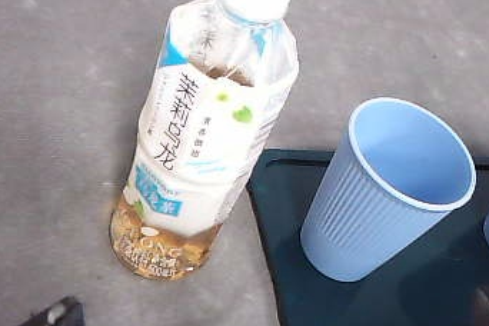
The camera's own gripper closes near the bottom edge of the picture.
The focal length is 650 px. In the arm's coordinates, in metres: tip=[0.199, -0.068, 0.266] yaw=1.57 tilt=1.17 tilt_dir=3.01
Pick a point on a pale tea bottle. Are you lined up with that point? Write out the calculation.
Pale tea bottle: pixel (205, 135)
Spot straight below the gripper: below the image
Error right in the image ≈ -0.006 m
Error up in the image ≈ 0.150 m
Image right, in the arm's axes = (cos(yaw), sin(yaw)) = (cos(1.57), sin(1.57)) = (0.001, 1.000)
Image up, in the arm's axes = (-sin(yaw), cos(yaw)) = (-1.000, 0.001)
Move = error right × image right + error up × image up = -0.006 × (0.001, 1.000) + 0.150 × (-1.000, 0.001) = (-0.150, -0.006) m
Target = tip + move = (0.199, -0.068) + (-0.150, -0.006) = (0.049, -0.074) m
Distance to move = √((-0.150)² + (-0.006)²) = 0.150 m
Lined up (within 0.02 m)? 0.150 ≥ 0.02, so no
